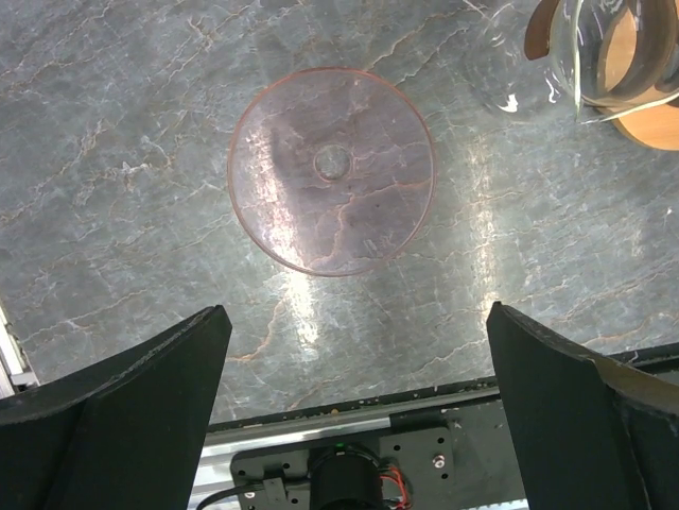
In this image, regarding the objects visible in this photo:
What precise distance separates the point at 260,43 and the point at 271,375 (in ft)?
0.860

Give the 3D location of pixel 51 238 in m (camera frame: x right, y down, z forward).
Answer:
(-0.220, -0.013, 0.359)

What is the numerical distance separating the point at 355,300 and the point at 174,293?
0.146 meters

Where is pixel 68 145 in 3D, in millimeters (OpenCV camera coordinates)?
(-196, -80, 340)

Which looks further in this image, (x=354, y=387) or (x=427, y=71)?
(x=354, y=387)

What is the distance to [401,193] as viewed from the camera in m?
0.354

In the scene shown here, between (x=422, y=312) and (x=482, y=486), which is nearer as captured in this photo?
(x=422, y=312)

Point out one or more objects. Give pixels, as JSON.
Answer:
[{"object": "clear pinkish disc", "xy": [331, 169]}, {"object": "small clear glass", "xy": [626, 53]}]

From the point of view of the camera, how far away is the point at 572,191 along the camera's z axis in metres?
0.355

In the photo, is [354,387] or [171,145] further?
[354,387]

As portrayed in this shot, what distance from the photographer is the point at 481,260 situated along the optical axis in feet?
1.215

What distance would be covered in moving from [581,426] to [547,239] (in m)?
0.312

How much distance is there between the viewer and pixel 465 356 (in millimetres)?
396

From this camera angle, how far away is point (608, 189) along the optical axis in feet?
1.167

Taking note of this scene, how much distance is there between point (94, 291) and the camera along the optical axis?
0.372m

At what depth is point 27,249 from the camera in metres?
0.361

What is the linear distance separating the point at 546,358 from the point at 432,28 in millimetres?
287

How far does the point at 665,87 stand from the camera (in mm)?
205
